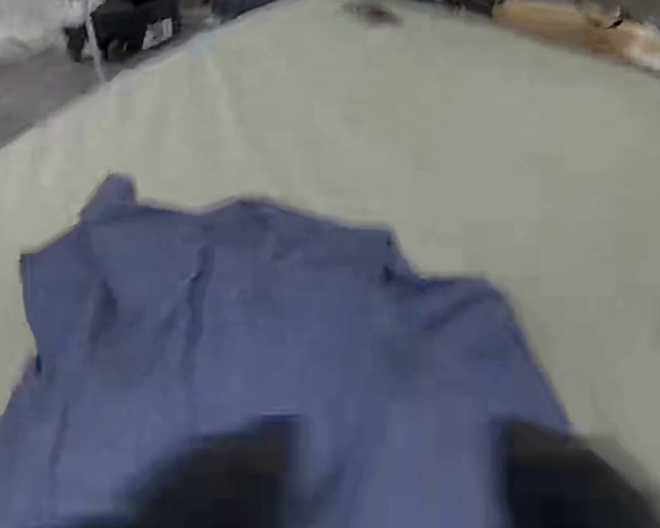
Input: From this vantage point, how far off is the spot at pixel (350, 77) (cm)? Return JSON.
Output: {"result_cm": 55.9}
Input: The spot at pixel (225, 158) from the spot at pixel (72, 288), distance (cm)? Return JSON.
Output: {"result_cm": 19.5}
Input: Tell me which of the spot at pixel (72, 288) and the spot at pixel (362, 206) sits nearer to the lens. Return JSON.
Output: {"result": "spot at pixel (72, 288)"}
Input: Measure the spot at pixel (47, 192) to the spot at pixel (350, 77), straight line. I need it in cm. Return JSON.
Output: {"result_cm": 39.5}
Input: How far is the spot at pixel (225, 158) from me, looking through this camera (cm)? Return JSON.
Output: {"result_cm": 43.0}
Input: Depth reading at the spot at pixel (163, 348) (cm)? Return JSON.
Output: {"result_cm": 27.9}
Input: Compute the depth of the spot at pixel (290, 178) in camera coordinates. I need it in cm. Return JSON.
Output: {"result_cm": 40.4}
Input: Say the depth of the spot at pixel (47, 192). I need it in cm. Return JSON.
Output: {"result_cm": 40.6}
